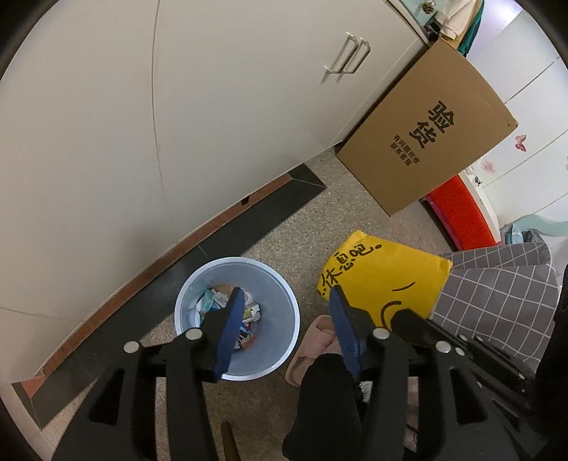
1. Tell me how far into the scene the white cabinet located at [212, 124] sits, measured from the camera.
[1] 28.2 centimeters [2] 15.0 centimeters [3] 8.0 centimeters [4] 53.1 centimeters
[1] 28.2 centimeters
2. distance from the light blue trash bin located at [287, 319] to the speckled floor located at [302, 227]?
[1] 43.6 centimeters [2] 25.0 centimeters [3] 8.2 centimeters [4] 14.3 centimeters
[1] 43.6 centimeters
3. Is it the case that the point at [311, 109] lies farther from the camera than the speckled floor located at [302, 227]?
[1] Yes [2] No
[2] No
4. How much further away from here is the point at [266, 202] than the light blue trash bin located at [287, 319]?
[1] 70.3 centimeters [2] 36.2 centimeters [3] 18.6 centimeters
[2] 36.2 centimeters
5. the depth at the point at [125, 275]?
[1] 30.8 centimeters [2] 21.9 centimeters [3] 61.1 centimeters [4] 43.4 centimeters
[4] 43.4 centimeters
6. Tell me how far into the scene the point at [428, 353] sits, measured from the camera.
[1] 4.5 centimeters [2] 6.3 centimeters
[2] 6.3 centimeters
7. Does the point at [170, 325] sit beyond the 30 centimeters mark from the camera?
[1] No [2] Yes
[2] Yes
